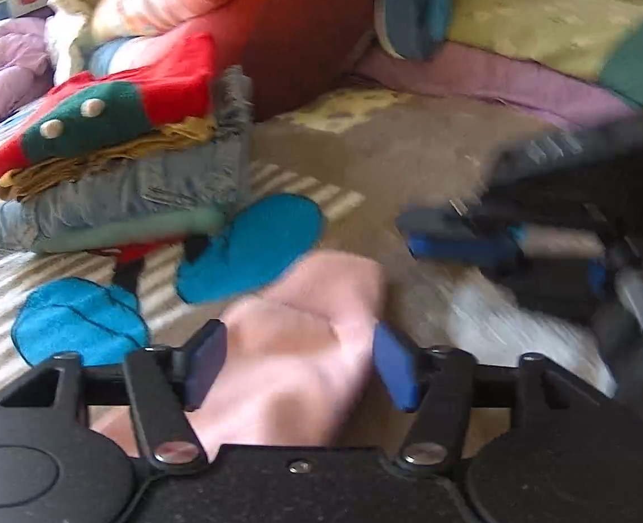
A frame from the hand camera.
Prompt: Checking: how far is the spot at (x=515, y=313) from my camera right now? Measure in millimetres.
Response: 192 mm

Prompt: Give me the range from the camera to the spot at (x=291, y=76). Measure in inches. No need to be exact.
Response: 18 in

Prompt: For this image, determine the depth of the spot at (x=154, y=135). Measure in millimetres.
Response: 259 mm

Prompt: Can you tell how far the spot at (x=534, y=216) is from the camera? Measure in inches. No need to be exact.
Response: 6 in

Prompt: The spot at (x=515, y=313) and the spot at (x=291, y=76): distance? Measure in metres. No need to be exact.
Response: 0.38 m

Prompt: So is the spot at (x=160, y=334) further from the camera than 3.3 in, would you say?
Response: yes

